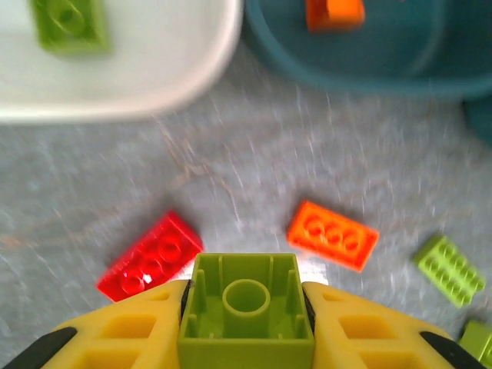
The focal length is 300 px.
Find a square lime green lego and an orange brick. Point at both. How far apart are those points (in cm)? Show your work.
Square lime green lego: at (247, 320), depth ≈ 7.8 cm
Orange brick: at (321, 232), depth ≈ 21.7 cm
Difference across the image ≈ 5.6 cm
Depth difference = 21.7 − 7.8 = 13.9 cm
Total distance = √(difference across the image² + depth difference²) = √(5.6² + 13.9²) = 15.0 cm
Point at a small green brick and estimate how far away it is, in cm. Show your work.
Location: (440, 259)
Edge pixels: (436, 284), (464, 257)
Size in pixels = √((464 − 436)² + (284 − 257)²) = 39 px
True size ≈ 3.1 cm
Distance = focal length × true size ÷ size in pixels = 300 × 3.1 ÷ 39 = 23.8 cm
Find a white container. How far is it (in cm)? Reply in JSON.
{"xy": [173, 46], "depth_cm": 18.3}
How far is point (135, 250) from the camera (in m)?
0.187
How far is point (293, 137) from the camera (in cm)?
21.2
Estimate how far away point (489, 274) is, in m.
0.266
